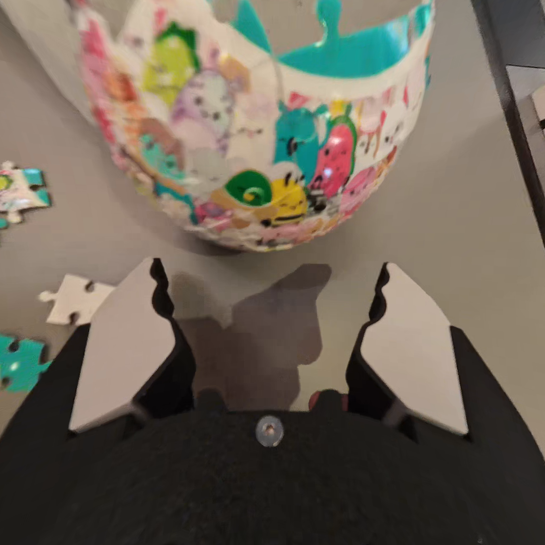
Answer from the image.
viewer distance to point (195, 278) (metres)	0.154
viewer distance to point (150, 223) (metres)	0.153
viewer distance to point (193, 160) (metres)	0.062
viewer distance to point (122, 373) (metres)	0.064
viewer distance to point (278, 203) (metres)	0.070
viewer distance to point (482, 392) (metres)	0.060
